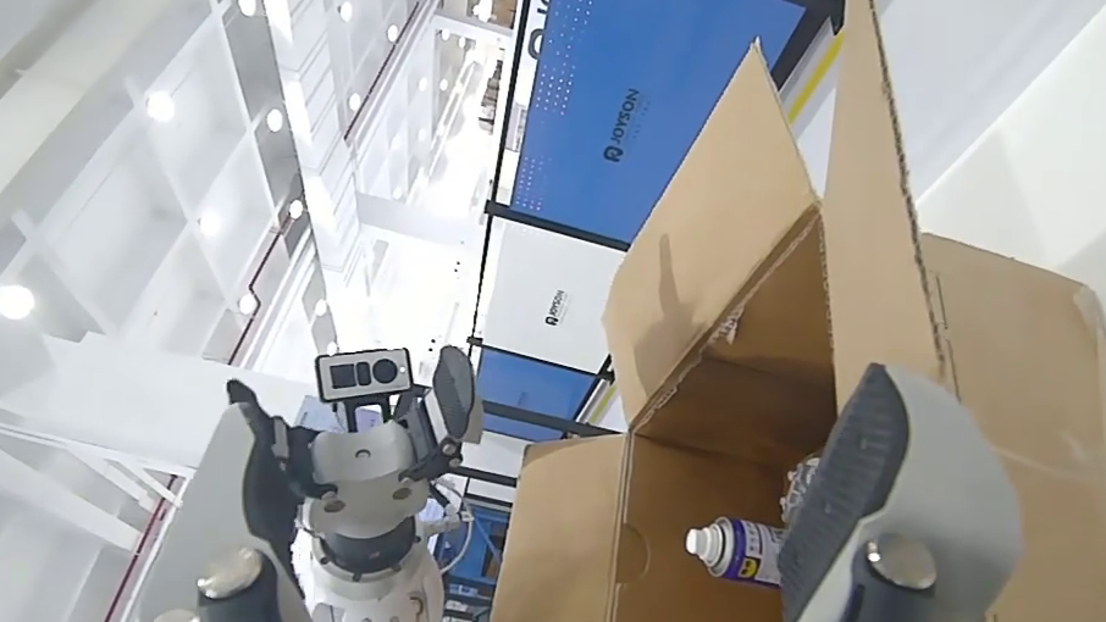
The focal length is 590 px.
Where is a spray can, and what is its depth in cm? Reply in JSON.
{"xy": [736, 549], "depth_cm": 40.8}
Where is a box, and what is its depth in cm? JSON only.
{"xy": [753, 299], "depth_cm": 34.8}
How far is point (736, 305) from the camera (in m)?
0.360
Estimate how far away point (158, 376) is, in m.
3.185
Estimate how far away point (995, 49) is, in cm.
124.2
